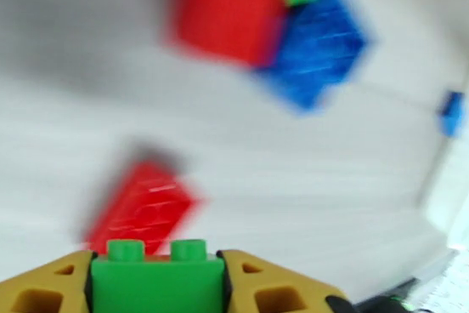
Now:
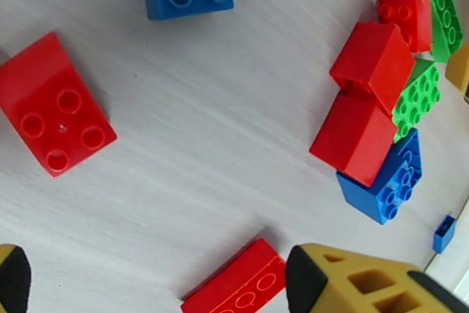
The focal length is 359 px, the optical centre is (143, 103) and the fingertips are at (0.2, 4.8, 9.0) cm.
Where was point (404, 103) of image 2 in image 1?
out of view
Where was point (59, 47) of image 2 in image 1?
out of view
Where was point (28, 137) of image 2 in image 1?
out of view
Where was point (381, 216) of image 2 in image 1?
[297, 103]
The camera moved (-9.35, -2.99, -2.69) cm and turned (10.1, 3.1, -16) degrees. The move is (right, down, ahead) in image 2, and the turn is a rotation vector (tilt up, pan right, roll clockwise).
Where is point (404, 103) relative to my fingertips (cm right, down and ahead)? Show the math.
Same point in image 1: out of view, so can't triangulate
Depth by eye ≈ 17.9 cm
Right of the camera ≈ 16.5 cm
Down from the camera ≈ 0.0 cm
From the fingertips = (right, down, depth) - fingertips = (16.5, 0.0, 17.9) - (0.2, 4.8, 9.0) = (16.3, -4.8, 8.9) cm
If I closed now, would that point be between the fingertips? no
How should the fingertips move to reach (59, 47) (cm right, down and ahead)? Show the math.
Same point in image 1: out of view, so can't triangulate
Depth by eye ≈ 13.4 cm
Right of the camera ≈ -3.3 cm
Down from the camera ≈ -2.2 cm
From the fingertips = (right, down, depth) - fingertips = (-3.3, -2.2, 13.4) - (0.2, 4.8, 9.0) = (-3.5, -7.0, 4.4) cm
If I closed now, would that point be between the fingertips? no
